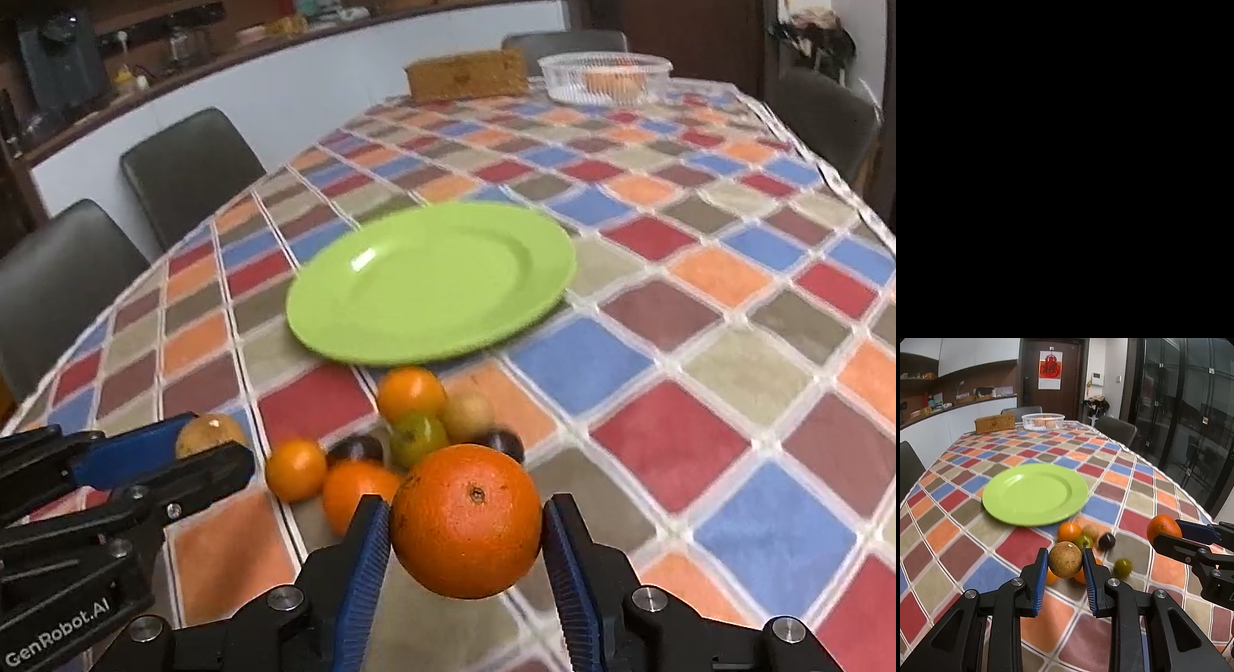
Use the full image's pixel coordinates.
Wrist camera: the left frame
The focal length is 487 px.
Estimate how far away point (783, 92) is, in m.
0.636
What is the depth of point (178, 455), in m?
0.152
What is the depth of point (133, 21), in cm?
104.3
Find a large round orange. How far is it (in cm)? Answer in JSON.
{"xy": [467, 523], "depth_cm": 10.9}
